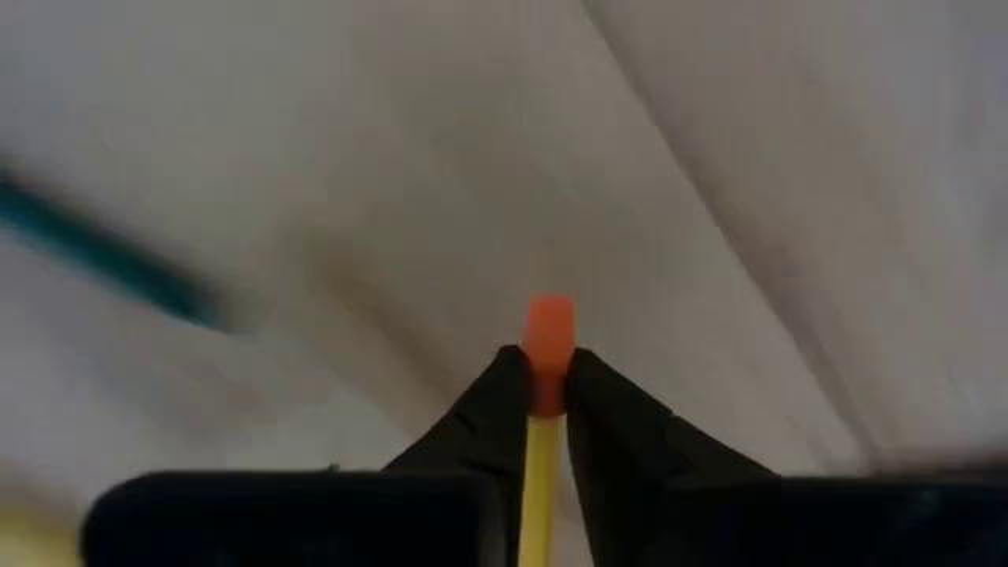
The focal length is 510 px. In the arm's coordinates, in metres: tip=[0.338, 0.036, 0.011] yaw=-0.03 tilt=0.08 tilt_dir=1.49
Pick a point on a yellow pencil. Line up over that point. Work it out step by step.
Yellow pencil: pixel (541, 457)
Going straight down, the gripper lands at: (546, 338)
Gap right in the image: about -0.004 m
Gap up in the image: about -0.011 m
Image right, in the arm's axes = (cos(yaw), sin(yaw)) = (cos(-0.03), sin(-0.03)) = (1.000, -0.030)
Image up, in the arm's axes = (-sin(yaw), cos(yaw)) = (0.030, 1.000)
Move = gap right * image right + gap up * image up = -0.004 * (1.000, -0.030) + (-0.011) * (0.030, 1.000) = (-0.004, -0.011) m
Target = tip + move = (0.338, 0.036) + (-0.004, -0.011) = (0.334, 0.025) m
Distance to move = sqrt((-0.004)^2 + (-0.011)^2) = 0.012 m
Lined up before moving (within 0.02 m)? 0.012 < 0.02, so yes
